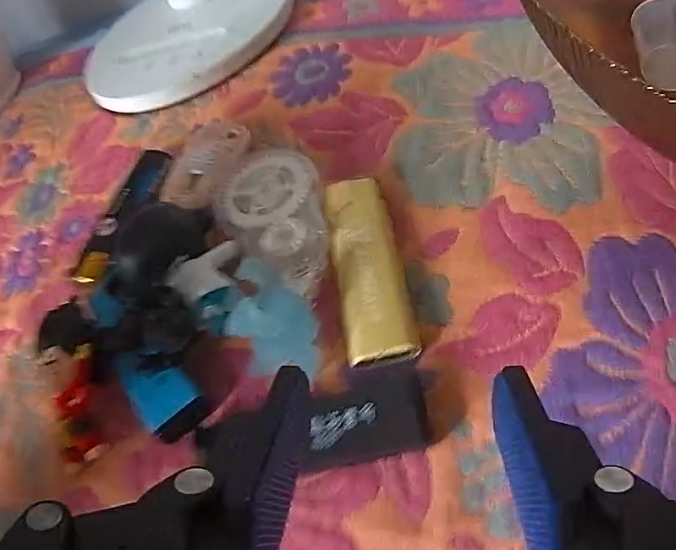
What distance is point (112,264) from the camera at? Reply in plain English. In this image, the depth of point (112,264) is roughly 8.3 inches.
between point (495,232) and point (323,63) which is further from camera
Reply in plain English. From the camera's viewpoint, the farther of point (495,232) and point (323,63) is point (323,63).
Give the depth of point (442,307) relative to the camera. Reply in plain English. The z-distance from the camera to point (442,307) is 7.4 inches.
